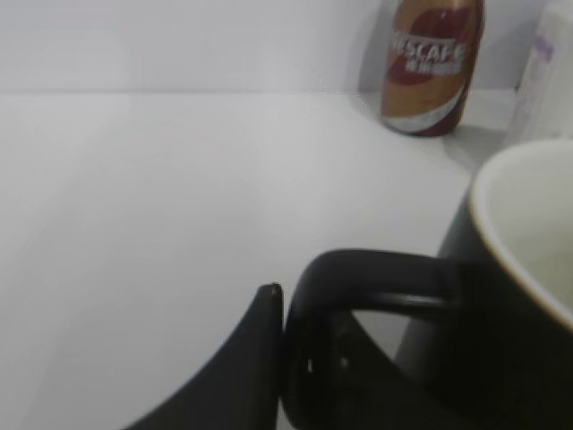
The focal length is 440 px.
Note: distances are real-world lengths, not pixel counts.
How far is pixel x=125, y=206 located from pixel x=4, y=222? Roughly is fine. 6 centimeters
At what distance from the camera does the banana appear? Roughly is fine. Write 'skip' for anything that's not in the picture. skip
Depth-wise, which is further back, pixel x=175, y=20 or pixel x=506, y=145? pixel x=175, y=20
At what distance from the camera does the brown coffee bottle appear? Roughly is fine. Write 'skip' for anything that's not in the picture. 27 centimeters
